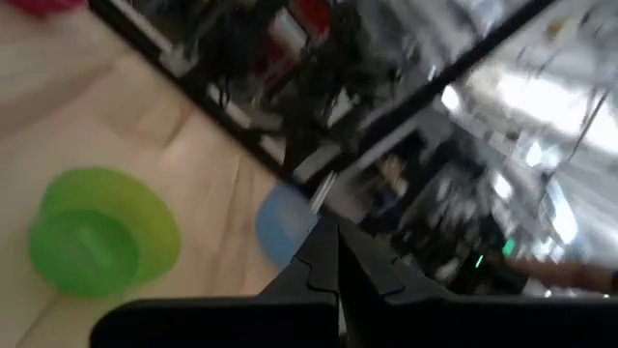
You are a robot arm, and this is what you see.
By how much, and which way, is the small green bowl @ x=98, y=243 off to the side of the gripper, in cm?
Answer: left by 20.5 cm
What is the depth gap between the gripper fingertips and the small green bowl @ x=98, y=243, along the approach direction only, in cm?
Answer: 14.8 cm
